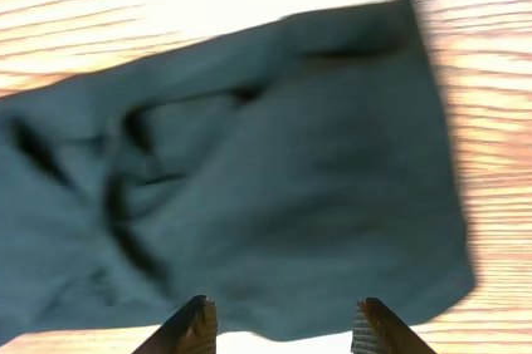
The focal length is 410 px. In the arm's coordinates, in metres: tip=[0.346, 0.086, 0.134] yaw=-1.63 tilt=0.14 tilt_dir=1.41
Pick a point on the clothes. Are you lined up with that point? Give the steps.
Clothes: at (237, 183)
Where the gripper would land: (319, 132)
Gap right in the picture: about -0.046 m
Gap up in the picture: about -0.035 m
Picture right, in the arm's axes = (cos(yaw), sin(yaw)) = (cos(-1.63), sin(-1.63)) = (-0.059, -0.998)
Picture up, in the arm's axes = (-sin(yaw), cos(yaw)) = (0.998, -0.059)
Move = gap right * picture right + gap up * picture up = -0.046 * (-0.059, -0.998) + (-0.035) * (0.998, -0.059) = (-0.032, 0.048) m
Goal = tip + move = (0.346, 0.086) + (-0.032, 0.048) = (0.314, 0.134) m
Distance to move = sqrt((-0.032)^2 + 0.048^2) = 0.058 m
Lined up (within 0.02 m)? 0.058 >= 0.02, so no
